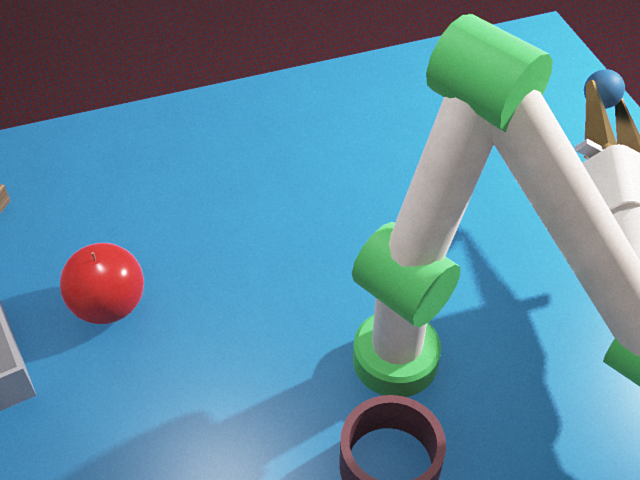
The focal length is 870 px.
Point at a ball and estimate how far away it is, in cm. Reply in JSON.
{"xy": [608, 86], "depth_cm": 86.0}
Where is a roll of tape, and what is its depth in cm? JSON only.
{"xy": [392, 418], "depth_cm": 79.4}
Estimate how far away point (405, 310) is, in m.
0.719
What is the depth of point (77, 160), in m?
1.038
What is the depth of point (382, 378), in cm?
80.7
